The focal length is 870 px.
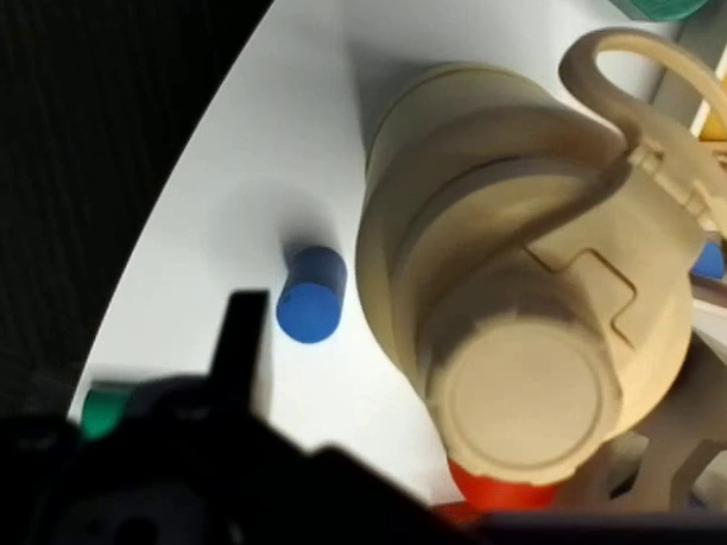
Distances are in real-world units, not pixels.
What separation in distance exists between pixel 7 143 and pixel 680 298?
3.880 feet

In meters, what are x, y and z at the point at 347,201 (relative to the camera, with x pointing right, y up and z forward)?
(-0.008, 0.036, 0.434)

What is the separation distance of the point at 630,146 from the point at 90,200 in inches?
44.52

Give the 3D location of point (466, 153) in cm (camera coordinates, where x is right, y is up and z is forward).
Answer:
(2.8, 3.3, 24.0)

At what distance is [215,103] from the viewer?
0.420 meters

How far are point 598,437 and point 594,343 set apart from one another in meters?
0.022

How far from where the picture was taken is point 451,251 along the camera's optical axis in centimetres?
21.2

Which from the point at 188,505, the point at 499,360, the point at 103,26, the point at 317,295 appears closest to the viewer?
the point at 188,505

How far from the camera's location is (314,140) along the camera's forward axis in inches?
16.74

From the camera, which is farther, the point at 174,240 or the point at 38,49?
the point at 38,49

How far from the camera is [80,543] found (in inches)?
4.29

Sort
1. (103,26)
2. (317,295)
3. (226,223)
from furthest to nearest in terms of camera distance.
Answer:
(103,26) → (226,223) → (317,295)

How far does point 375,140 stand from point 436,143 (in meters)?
0.139

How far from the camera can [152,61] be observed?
1.177 metres

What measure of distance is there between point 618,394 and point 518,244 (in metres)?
0.039

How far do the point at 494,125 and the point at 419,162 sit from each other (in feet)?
0.079

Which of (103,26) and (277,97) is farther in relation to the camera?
(103,26)

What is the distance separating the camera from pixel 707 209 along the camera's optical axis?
20.4 cm

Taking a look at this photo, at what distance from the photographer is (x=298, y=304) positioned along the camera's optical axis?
1.275 feet

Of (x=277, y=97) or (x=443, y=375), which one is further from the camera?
(x=277, y=97)

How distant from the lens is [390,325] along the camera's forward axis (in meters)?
0.240

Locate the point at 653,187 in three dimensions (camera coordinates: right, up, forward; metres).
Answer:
(0.066, 0.020, 0.200)

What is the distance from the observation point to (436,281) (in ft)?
0.700
